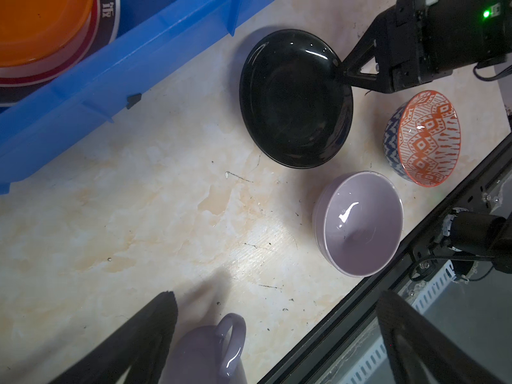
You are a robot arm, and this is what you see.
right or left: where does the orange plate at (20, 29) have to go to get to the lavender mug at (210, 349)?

right

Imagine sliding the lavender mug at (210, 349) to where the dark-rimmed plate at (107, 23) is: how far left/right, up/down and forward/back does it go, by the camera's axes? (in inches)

left 3.1 inches / up 11.3 inches / back 1.3 inches

